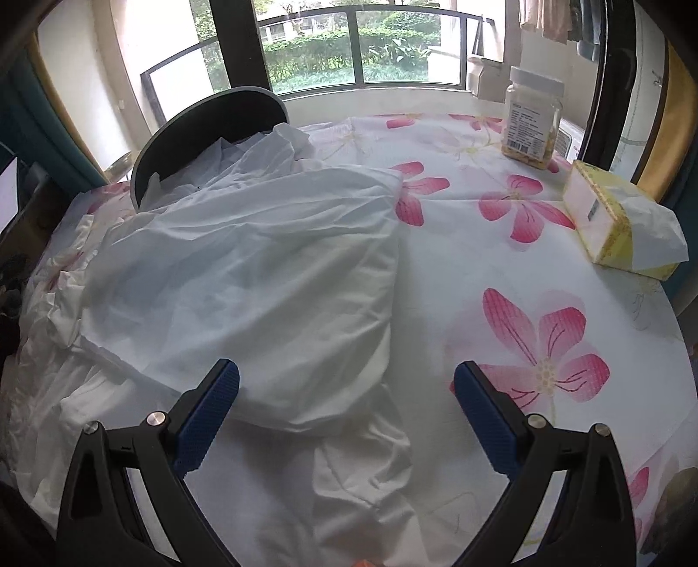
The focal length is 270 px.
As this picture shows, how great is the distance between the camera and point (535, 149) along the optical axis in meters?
0.205

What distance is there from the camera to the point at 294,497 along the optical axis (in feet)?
0.295

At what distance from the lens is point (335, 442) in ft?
0.314

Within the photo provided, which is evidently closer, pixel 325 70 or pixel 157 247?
pixel 157 247

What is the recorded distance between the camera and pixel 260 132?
1.018 ft

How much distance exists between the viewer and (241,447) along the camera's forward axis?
104 mm

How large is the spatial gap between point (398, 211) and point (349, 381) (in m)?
0.135

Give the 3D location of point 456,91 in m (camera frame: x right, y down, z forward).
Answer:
(0.755, -1.337, 1.336)

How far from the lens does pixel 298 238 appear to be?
158mm

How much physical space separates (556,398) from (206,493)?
0.605ft

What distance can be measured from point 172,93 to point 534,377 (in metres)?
2.321

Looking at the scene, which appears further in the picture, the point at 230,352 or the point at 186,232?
the point at 186,232

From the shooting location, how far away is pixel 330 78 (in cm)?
138.1

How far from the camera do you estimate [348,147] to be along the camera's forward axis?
280 millimetres

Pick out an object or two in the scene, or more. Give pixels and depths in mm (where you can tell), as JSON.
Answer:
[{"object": "flowered tablecloth", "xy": [515, 305], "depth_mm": 134}, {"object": "large white garment", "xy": [244, 271], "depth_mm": 149}, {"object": "yellow tissue pack", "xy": [620, 227]}, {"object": "white lid", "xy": [536, 81]}]

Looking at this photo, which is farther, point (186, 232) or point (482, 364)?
point (186, 232)

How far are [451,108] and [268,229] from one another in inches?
74.47

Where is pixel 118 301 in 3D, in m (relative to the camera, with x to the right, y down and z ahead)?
(-0.184, 0.011, 0.159)
